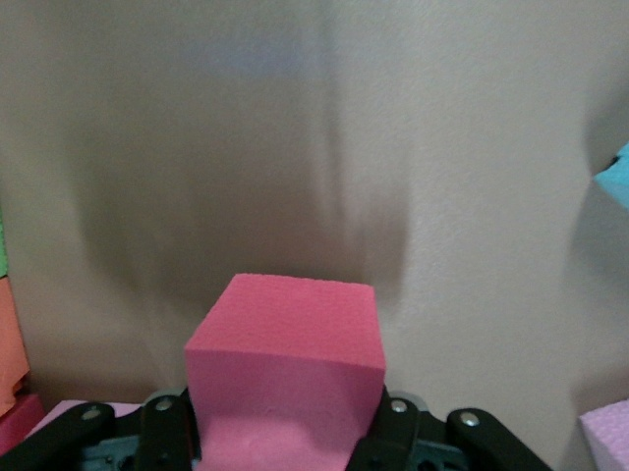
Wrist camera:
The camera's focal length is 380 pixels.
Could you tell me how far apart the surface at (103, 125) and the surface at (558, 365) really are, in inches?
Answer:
The distance is about 9.1 in.
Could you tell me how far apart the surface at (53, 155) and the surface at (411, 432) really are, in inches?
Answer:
The distance is about 6.9 in.
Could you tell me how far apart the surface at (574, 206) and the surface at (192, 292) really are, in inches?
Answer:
The distance is about 6.8 in.
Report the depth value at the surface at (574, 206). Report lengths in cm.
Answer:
15.9 cm from the camera.
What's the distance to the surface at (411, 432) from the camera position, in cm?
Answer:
I'd estimate 10.2 cm.
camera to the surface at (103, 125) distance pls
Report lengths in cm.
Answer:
Looks like 15.8 cm.
